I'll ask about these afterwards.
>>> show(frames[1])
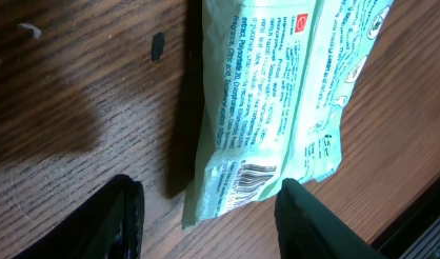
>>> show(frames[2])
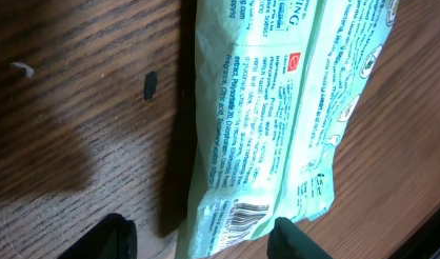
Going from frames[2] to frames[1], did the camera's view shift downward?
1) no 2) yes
2)
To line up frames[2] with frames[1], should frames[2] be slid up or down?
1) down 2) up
2)
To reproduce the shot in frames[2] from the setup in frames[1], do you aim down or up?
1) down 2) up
2)
